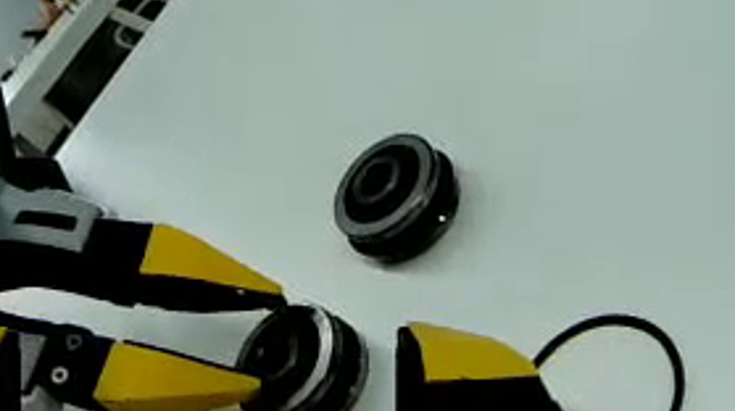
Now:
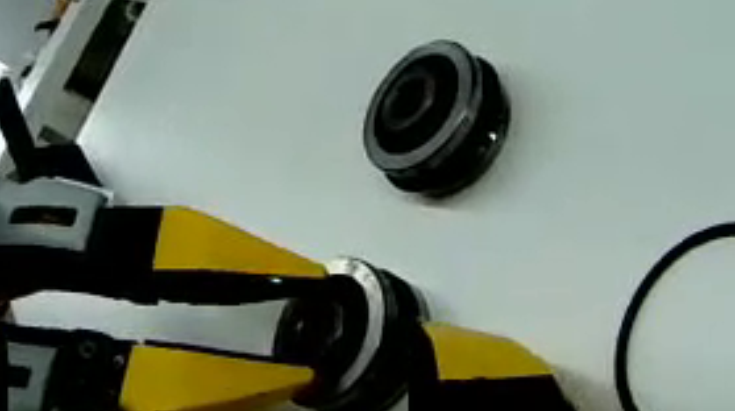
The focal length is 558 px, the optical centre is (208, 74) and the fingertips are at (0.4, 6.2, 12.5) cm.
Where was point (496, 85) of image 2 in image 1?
[450, 177]
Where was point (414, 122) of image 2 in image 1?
[379, 199]
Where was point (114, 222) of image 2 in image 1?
[107, 232]
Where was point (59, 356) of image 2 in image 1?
[47, 346]
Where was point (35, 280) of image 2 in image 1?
[30, 275]
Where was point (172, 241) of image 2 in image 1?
[158, 253]
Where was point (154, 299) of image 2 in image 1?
[132, 301]
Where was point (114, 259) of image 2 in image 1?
[103, 263]
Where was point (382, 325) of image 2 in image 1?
[329, 359]
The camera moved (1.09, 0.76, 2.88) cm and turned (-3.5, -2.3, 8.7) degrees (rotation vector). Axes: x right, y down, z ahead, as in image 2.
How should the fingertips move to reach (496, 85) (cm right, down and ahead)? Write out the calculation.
Same point in image 1: (450, 177)
Lens distortion: too large to triangulate
Estimated depth ≈ 13.6 cm
Right of the camera ≈ 7.7 cm
Down from the camera ≈ 0.3 cm
Offset = (right, down, depth) − fingertips = (7.7, 0.3, 13.6) − (0.4, 6.2, 12.5) = (7.3, -5.9, 1.1) cm
Would closing now pinch that exact spot? no
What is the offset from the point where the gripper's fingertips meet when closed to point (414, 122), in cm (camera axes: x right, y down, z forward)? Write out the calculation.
Same point in image 1: (379, 199)
Lens distortion: too large to triangulate
Estimated depth ≈ 14.0 cm
Right of the camera ≈ 5.4 cm
Down from the camera ≈ 1.3 cm
Offset = (right, down, depth) − fingertips = (5.4, 1.3, 14.0) − (0.4, 6.2, 12.5) = (5.0, -4.9, 1.5) cm
Would closing now pinch that exact spot? no
